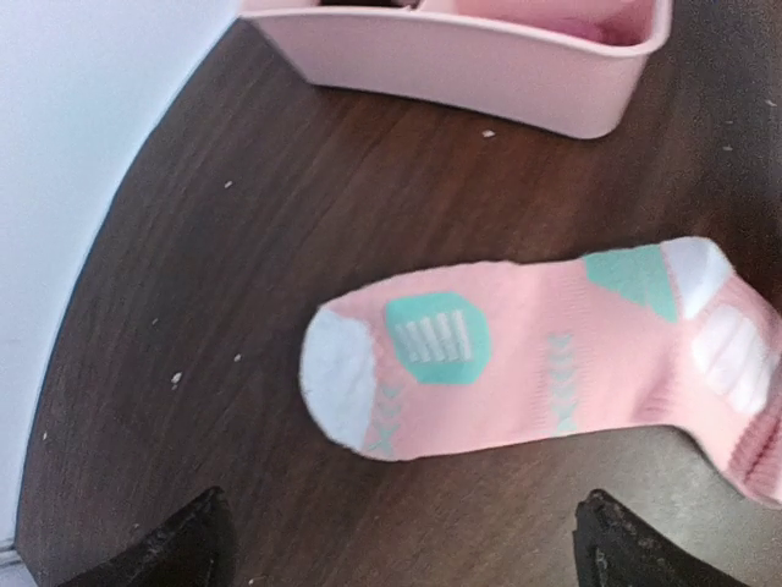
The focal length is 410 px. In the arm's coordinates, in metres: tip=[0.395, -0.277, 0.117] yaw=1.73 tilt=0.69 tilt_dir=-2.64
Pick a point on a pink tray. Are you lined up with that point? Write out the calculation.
Pink tray: at (557, 82)
Where the gripper would land if lowered vertically: (463, 458)
Error right in the image ~ 0.059 m
Error up in the image ~ 0.172 m
Image right, in the arm's axes = (cos(yaw), sin(yaw)) = (cos(1.73), sin(1.73)) = (-0.159, 0.987)
Image up, in the arm's axes = (-sin(yaw), cos(yaw)) = (-0.987, -0.159)
Move = error right * image right + error up * image up = 0.059 * (-0.159, 0.987) + 0.172 * (-0.987, -0.159) = (-0.179, 0.031) m
Goal = tip + move = (0.395, -0.277) + (-0.179, 0.031) = (0.216, -0.246) m
Length of the move = sqrt((-0.179)**2 + 0.031**2) = 0.182 m
Lined up (within 0.02 m)? 0.182 >= 0.02, so no
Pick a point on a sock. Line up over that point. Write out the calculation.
Sock: at (482, 355)
Where the gripper would land if lowered vertically: (463, 458)
Error right in the image ~ 0.010 m
Error up in the image ~ 0.050 m
Image right, in the arm's axes = (cos(yaw), sin(yaw)) = (cos(1.73), sin(1.73)) = (-0.159, 0.987)
Image up, in the arm's axes = (-sin(yaw), cos(yaw)) = (-0.987, -0.159)
Move = error right * image right + error up * image up = 0.010 * (-0.159, 0.987) + 0.050 * (-0.987, -0.159) = (-0.051, 0.002) m
Goal = tip + move = (0.395, -0.277) + (-0.051, 0.002) = (0.344, -0.275) m
Length of the move = sqrt((-0.051)**2 + 0.002**2) = 0.051 m
Lined up before the move (within 0.02 m)? 0.051 >= 0.02, so no
